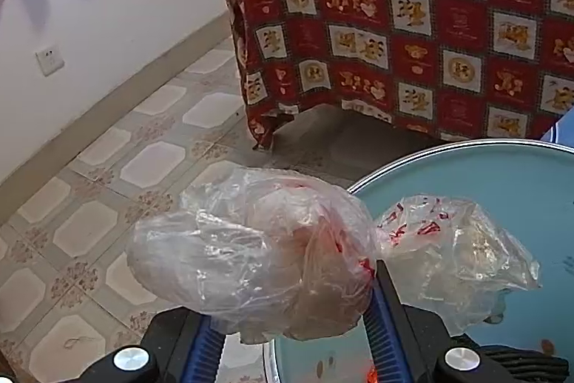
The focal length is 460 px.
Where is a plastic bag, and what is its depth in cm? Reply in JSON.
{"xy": [271, 254], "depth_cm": 9.5}
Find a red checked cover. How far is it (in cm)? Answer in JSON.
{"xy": [427, 3], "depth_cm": 75.6}
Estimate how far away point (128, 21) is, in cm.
160.5
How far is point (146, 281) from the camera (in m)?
0.096
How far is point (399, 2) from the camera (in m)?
0.790
